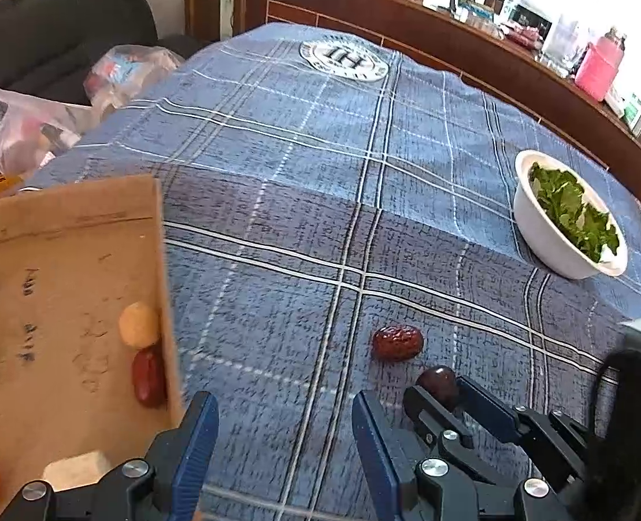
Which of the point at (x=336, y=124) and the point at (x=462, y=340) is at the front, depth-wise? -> The point at (x=462, y=340) is closer to the camera.
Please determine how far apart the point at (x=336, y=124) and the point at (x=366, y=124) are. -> I'd say 3.6 cm.
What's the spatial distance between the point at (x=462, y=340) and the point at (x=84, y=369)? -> Looks like 23.8 cm.
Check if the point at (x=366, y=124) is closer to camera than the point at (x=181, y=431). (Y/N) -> N
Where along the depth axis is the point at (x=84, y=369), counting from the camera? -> Its depth is about 15.9 cm.
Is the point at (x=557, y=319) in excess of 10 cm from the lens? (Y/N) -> Y
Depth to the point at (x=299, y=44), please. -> It's 44.9 cm away.
